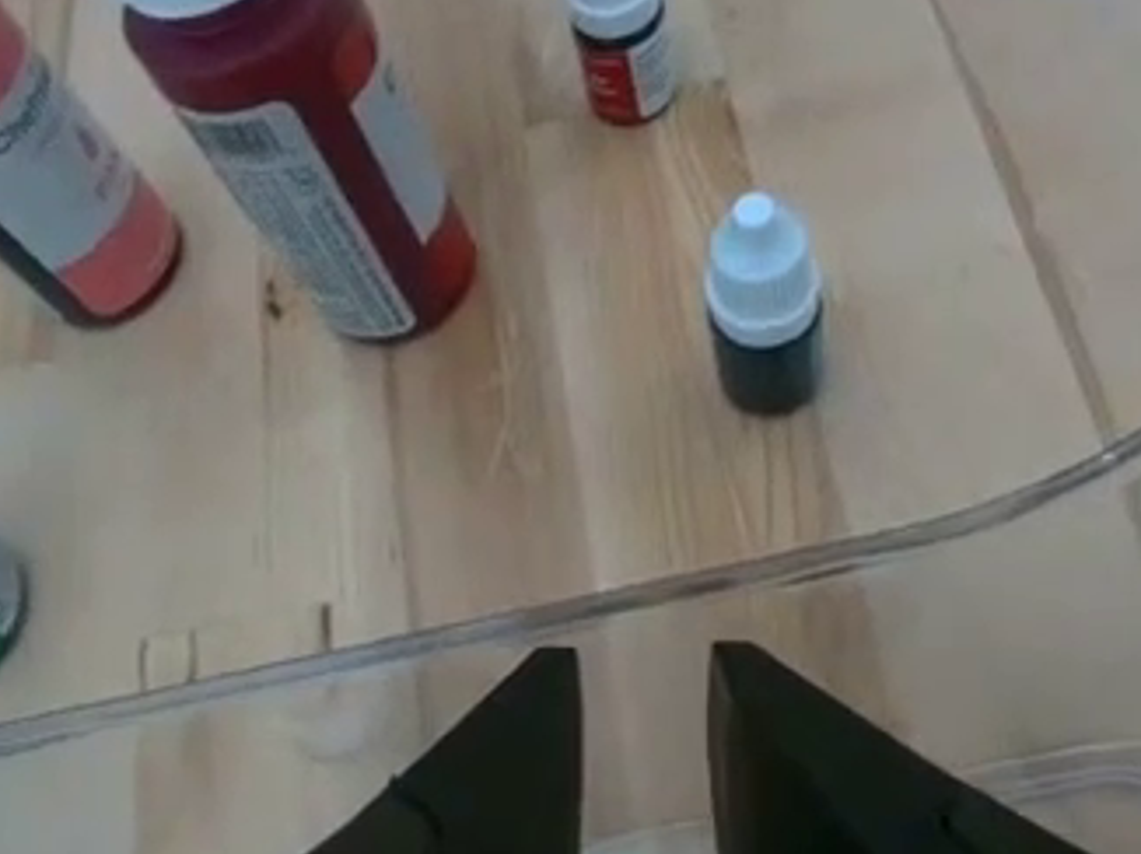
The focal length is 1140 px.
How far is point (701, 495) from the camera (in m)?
0.202
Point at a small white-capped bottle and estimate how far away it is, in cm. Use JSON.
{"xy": [617, 1], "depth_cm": 21.2}
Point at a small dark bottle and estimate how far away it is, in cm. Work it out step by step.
Position in the image: (764, 281)
Endpoints: (708, 304), (820, 304)
Size in the image = 820 - 708 = 112 px
Actual size ≈ 1.8 cm
Distance from the camera = focal length · actual size / size in the image = 1140 · 1.8 / 112 = 18.3 cm
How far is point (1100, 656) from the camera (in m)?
0.176
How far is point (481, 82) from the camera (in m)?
0.254
